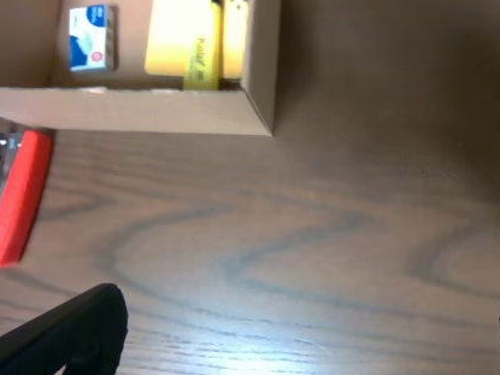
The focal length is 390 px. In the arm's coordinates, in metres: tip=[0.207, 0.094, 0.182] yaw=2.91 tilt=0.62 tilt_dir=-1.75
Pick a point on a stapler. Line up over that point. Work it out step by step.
Stapler: pixel (17, 154)
Going straight down, the gripper lands at: (321, 269)
Error right in the image: about -0.225 m
Error up in the image: about 0.082 m
Image right, in the arm's axes = (cos(yaw), sin(yaw)) = (cos(2.91), sin(2.91)) = (-0.973, 0.230)
Image up, in the arm's axes = (-sin(yaw), cos(yaw)) = (-0.230, -0.973)
Move = error right * image right + error up * image up = -0.225 * (-0.973, 0.230) + 0.082 * (-0.230, -0.973) = (0.200, -0.132) m
Goal = tip + move = (0.207, 0.094) + (0.200, -0.132) = (0.407, -0.038) m
Distance to move = sqrt(0.200^2 + (-0.132)^2) = 0.240 m
Lined up already (within 0.02 m)? 0.240 >= 0.02, so no
